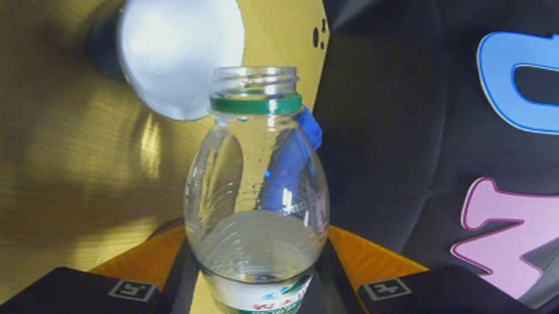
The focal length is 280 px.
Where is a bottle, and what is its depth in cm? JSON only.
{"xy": [256, 180], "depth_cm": 9.8}
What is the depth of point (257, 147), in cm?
9.8
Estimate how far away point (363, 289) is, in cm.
7.6
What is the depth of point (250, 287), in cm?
10.4
